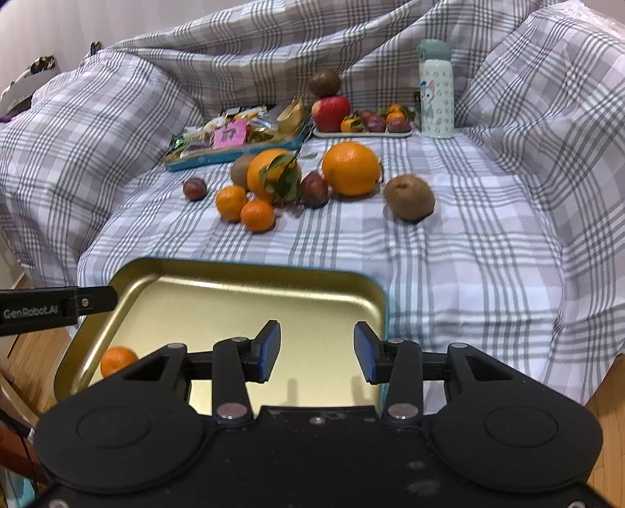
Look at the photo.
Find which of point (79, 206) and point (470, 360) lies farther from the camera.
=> point (79, 206)
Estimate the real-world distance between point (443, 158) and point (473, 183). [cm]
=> 8.7
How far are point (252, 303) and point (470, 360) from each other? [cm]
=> 23.5
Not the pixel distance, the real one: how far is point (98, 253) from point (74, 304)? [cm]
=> 33.1
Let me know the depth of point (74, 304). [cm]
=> 11.2
